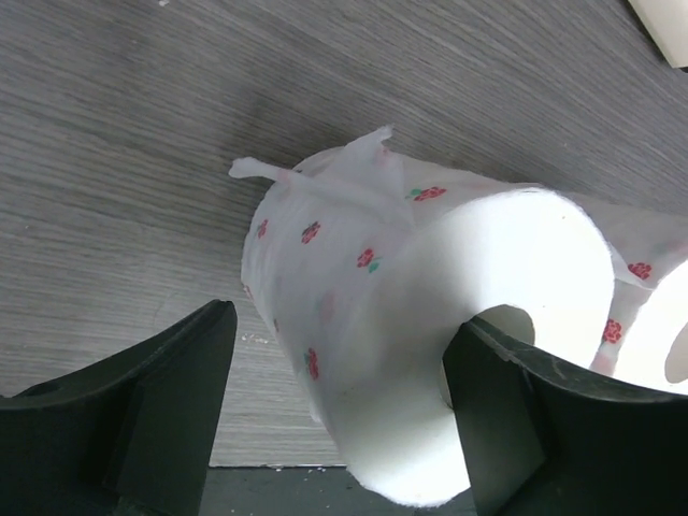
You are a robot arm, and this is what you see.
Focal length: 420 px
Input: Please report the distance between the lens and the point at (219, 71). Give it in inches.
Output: ~6.9 inches
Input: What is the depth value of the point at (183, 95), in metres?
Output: ~0.173 metres
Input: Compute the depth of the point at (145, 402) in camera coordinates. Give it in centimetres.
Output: ~8.0 centimetres
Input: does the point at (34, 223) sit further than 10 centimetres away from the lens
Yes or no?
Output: yes
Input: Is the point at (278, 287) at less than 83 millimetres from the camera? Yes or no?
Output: no
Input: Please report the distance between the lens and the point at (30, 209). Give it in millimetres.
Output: ~164 millimetres
